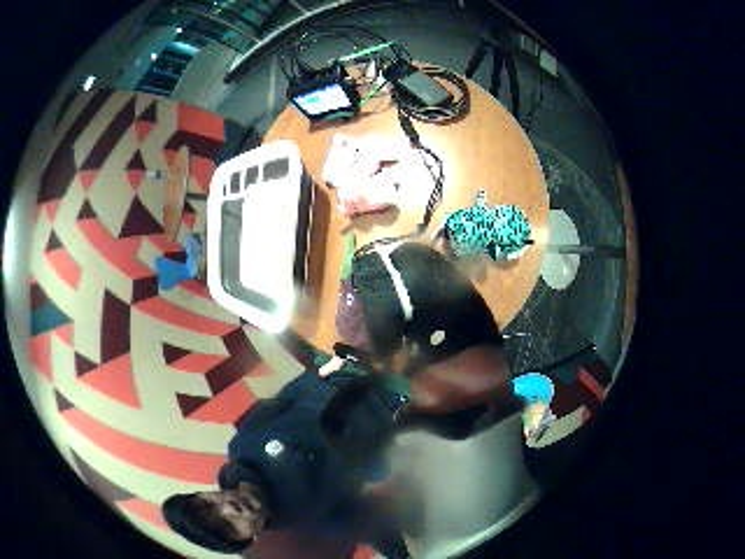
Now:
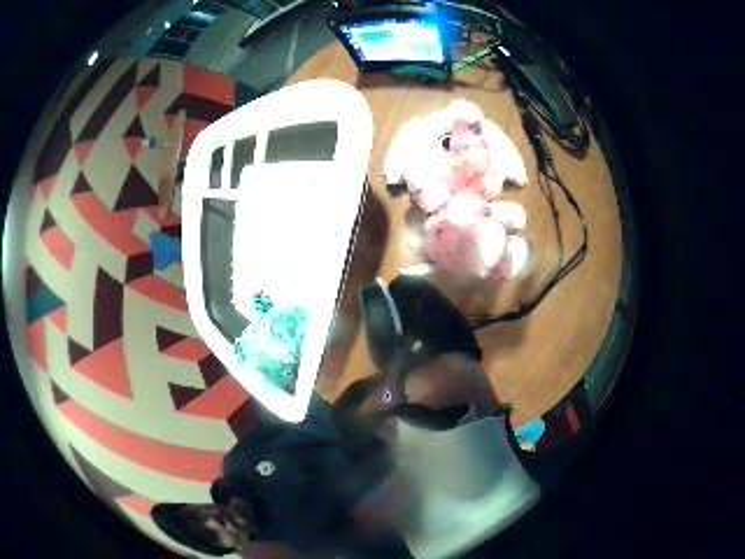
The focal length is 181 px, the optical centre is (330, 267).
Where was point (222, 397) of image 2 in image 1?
[229, 403]
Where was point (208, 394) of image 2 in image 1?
[214, 402]
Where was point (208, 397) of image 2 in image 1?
[215, 404]
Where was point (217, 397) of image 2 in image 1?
[224, 403]
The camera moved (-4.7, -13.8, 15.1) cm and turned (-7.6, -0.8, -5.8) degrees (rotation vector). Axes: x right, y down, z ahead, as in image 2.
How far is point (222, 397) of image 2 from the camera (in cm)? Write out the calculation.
Same point in image 1: (229, 403)
Lens distortion: too large to triangulate
Depth ≈ 93.7 cm
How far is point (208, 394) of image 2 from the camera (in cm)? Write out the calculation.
Same point in image 1: (214, 402)
Lens distortion: too large to triangulate
Depth ≈ 89.9 cm
